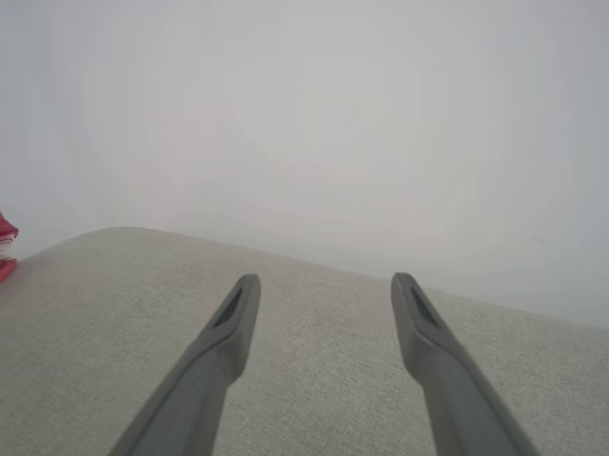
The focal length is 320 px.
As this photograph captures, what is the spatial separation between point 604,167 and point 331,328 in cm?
37.8

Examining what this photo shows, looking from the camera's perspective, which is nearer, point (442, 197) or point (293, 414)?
point (293, 414)

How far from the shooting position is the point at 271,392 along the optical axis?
0.252 meters

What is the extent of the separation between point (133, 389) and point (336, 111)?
0.412 metres

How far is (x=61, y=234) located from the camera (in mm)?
915

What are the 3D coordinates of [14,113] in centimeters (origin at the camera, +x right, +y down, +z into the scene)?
(-69.3, -27.4, 77.9)

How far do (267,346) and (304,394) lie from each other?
0.061 meters

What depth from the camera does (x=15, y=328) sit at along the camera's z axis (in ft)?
1.150

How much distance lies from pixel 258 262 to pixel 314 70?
283 mm

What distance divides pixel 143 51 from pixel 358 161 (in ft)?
1.397

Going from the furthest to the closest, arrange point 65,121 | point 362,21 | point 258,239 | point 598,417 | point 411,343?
point 65,121 → point 258,239 → point 362,21 → point 598,417 → point 411,343

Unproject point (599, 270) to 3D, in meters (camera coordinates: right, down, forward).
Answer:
(0.396, 0.058, 0.413)

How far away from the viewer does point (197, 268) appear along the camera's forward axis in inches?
17.21

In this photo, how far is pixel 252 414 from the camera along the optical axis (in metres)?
0.238

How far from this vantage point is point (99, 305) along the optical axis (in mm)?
375

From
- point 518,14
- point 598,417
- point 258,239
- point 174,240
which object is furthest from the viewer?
point 258,239

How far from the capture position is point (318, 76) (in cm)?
46.5

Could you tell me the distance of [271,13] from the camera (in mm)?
456

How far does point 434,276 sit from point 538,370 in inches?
10.33

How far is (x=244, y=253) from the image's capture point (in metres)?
0.470

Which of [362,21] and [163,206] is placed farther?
[163,206]

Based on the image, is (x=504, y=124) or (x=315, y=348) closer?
(x=315, y=348)

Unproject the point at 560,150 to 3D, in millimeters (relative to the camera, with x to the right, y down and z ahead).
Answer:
(313, -95, 380)
